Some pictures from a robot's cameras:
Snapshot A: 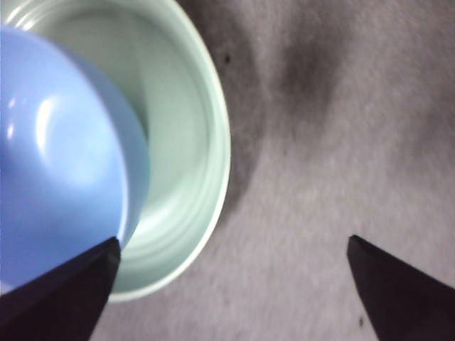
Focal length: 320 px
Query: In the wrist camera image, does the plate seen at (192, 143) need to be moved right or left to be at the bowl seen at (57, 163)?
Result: left
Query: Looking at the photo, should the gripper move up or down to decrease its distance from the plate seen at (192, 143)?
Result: up
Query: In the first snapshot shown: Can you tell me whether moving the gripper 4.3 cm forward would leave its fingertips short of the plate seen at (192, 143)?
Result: Yep
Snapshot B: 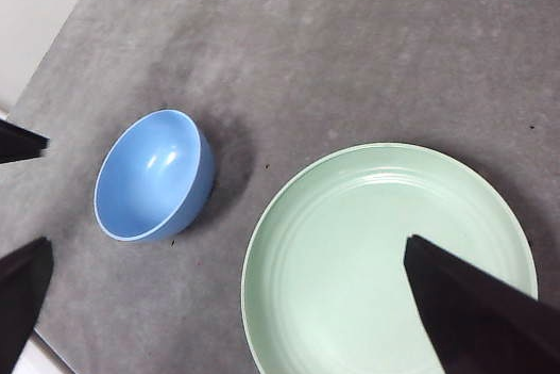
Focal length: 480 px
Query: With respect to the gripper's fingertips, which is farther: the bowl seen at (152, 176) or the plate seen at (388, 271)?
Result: bowl
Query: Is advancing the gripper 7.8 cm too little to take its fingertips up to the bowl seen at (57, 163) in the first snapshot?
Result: Yep
